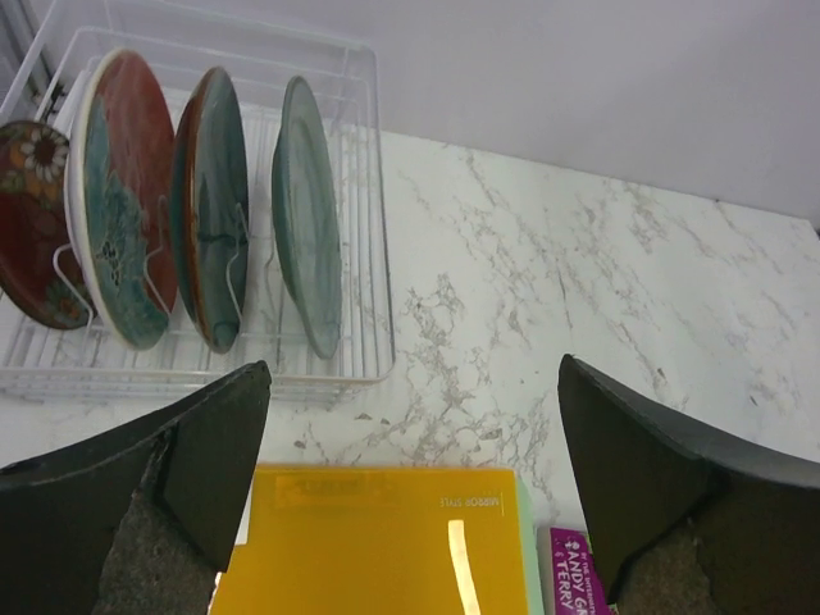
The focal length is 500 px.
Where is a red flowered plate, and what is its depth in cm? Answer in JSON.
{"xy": [32, 147], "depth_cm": 35.6}
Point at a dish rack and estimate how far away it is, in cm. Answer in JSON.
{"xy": [81, 364], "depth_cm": 41.7}
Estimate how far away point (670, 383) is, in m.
0.580
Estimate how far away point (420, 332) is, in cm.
52.4
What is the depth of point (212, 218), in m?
0.363
